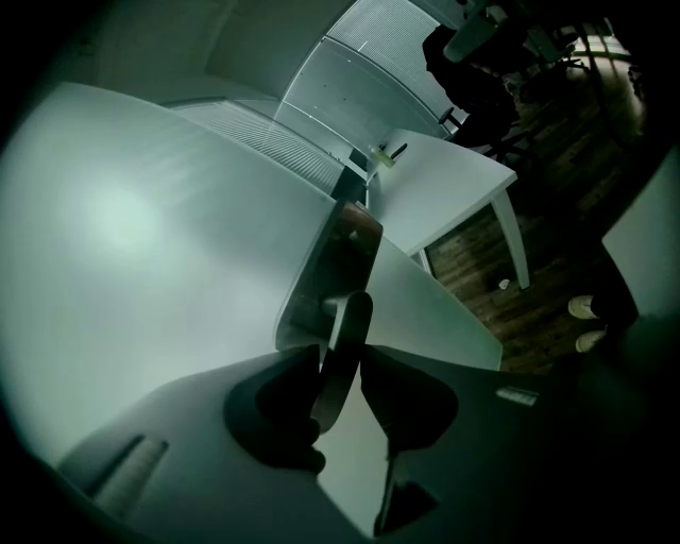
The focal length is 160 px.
From where the camera sits, does point <389, 221> lie nearer than point <375, 136>? -> Yep
From where the camera sits, does point <303, 326> lie nearer than point <400, 201>? -> Yep
From where the camera sits, does point <375, 196> lie nearer than point <436, 157>? -> Nope
